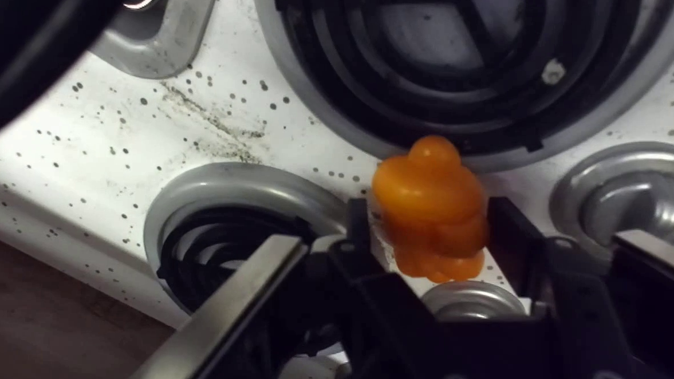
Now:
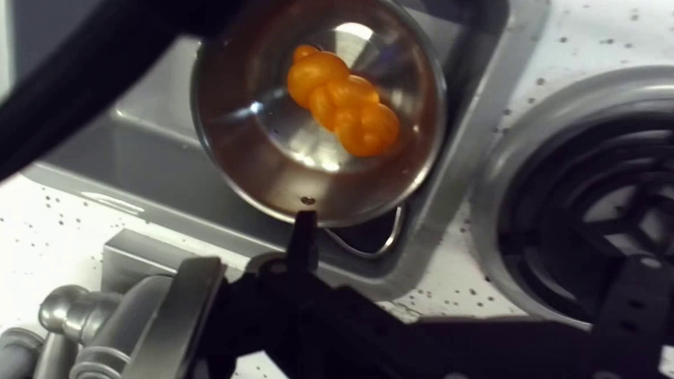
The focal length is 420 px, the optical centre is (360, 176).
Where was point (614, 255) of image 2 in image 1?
on the gripper
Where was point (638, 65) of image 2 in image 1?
out of view
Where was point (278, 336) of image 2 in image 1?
on the gripper
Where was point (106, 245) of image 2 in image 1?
out of view
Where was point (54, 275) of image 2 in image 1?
out of view
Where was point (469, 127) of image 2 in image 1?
out of view
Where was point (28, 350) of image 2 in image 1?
out of view
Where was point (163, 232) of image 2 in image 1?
out of view
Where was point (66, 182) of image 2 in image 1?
out of view
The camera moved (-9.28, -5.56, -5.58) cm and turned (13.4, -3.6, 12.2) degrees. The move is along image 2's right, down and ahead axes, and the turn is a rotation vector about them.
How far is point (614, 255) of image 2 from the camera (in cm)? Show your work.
Same point in image 1: it moves with the camera, so can't triangulate
Depth by eye ≈ 11.9 cm
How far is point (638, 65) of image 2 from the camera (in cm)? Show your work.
Same point in image 1: out of view, so can't triangulate
Depth by eye ≈ 17.0 cm
